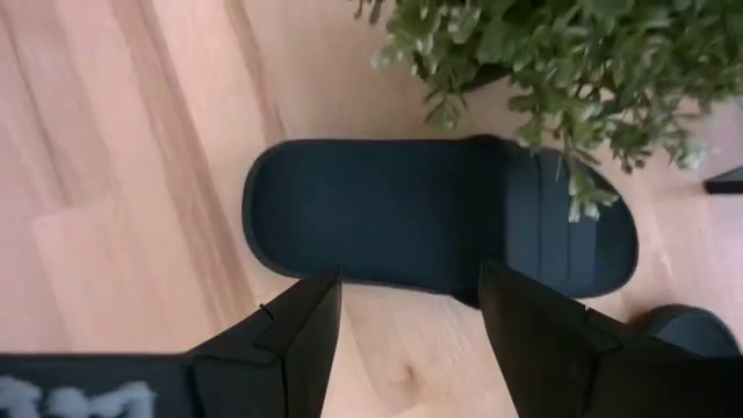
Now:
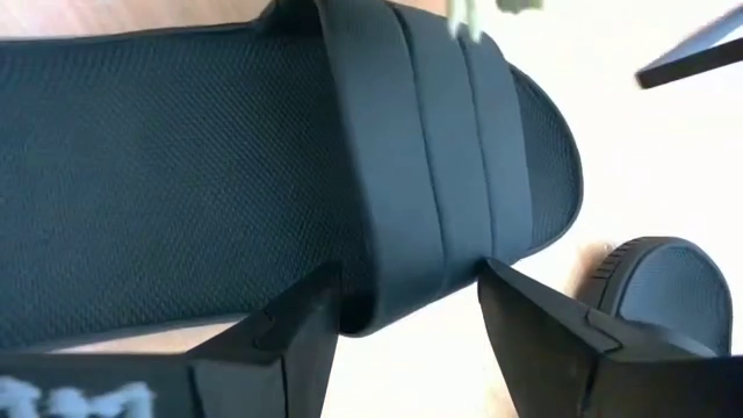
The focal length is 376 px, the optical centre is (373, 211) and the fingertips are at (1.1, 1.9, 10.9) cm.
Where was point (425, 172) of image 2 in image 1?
[533, 238]
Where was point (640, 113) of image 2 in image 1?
[702, 213]
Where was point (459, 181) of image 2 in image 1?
[549, 246]
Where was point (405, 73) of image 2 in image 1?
[532, 188]
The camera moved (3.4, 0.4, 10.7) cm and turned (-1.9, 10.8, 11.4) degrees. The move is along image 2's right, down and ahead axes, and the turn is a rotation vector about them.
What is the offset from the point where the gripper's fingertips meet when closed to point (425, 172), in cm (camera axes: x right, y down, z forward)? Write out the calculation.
Same point in image 1: (533, 238)
Lens distortion: small, but the parallax is too slight for a reliable depth
Estimated depth ≈ 10.0 cm
Right of the camera = (x − centre x) × depth / focal length = (425 − 373) × 10.0 / 376 = 1.4 cm
Down from the camera = (y − centre y) × depth / focal length = (172 − 211) × 10.0 / 376 = -1.0 cm
From the fingertips = (right, down, depth) − fingertips = (1.4, -1.0, 10.0) − (1.1, 1.9, 10.9) = (0.3, -2.9, -0.9) cm
Would the fingertips close on that exact spot? no
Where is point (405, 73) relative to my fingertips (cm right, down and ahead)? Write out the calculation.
Same point in image 1: (532, 188)
Lens distortion: small
Without the rotation = (532, 188) rotated by (1.9, -10.8, -11.4) degrees = (446, 155)
Parallax in y = 155 − 73 = 82 px
Pixels from centre = 155 − 211 = -56 px
Depth = (focal length × move down − pixels from centre × move ahead) / parallax = (376 × 0.4 − (-56) × 10.7) / 82 = (150.4 − (-599.2)) / 82 = 749.6 / 82 = 9.1 cm
Right of the camera = (x − centre x) × depth / focal length = (405 − 373) × 9.1 / 376 = 0.8 cm
Down from the camera = (y − centre y) × depth / focal length = (73 − 211) × 9.1 / 376 = -3.3 cm
From the fingertips = (right, down, depth) − fingertips = (0.8, -3.3, 9.1) − (1.1, 1.9, 10.9) = (-0.3, -5.2, -1.8) cm
Would the fingertips close on that exact spot? no
